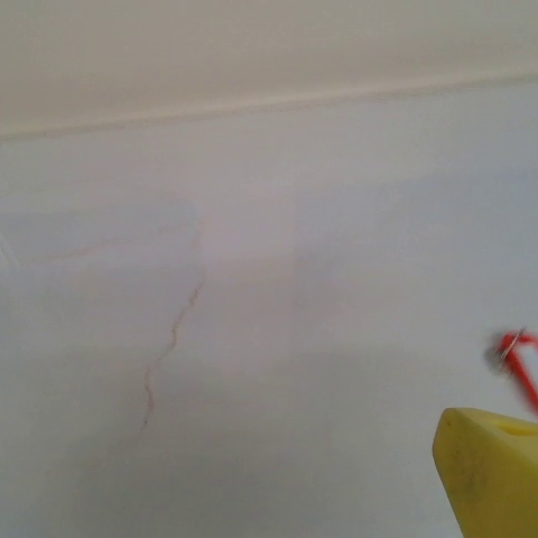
Tell me if the red key tag near (x=525, y=353) is further right than the fingers. Reply YES or NO. Answer: YES
Give me the range from the camera to the red key tag near (x=525, y=353). Answer: approx. 21.4 cm
